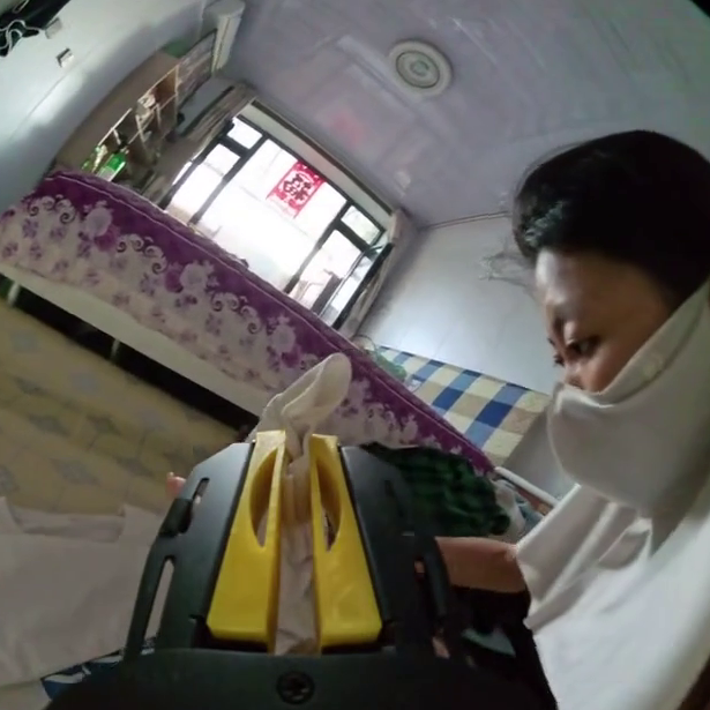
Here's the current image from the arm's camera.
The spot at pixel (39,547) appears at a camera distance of 24cm.
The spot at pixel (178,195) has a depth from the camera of 306cm.
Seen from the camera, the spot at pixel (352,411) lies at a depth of 125cm.
